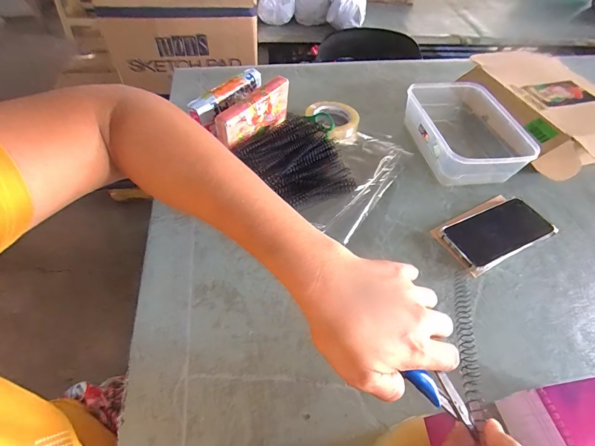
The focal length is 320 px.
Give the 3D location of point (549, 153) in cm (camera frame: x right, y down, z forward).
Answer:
(44.2, -12.2, 56.9)

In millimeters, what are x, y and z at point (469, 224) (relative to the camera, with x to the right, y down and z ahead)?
(269, 2, 506)

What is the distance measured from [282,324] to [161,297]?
160mm

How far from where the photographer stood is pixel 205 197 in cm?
22.5

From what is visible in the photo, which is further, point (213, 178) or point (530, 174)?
point (530, 174)

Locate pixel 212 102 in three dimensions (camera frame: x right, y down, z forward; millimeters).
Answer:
(-134, -190, 512)

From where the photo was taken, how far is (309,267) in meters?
0.200

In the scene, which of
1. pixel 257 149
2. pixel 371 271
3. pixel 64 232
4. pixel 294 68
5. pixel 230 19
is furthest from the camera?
pixel 64 232

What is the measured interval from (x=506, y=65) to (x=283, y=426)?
863mm

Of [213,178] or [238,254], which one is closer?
[213,178]

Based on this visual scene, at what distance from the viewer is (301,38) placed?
130.6 cm

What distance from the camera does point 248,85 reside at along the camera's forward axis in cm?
55.6

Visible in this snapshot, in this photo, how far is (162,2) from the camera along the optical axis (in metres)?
1.080

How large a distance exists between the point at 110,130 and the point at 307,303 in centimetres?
17.9

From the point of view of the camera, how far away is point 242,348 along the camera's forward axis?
0.381 m

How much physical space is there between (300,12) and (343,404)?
54.23 inches

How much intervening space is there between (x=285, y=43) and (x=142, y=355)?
1293 millimetres

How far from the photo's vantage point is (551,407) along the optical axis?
0.290 m

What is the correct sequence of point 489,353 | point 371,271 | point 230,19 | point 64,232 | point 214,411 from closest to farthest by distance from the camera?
point 371,271 → point 214,411 → point 489,353 → point 230,19 → point 64,232

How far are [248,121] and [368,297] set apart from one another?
39.1 centimetres

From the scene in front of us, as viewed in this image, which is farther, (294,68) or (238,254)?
(294,68)

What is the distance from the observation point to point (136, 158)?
22.8cm

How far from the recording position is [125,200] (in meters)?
1.623
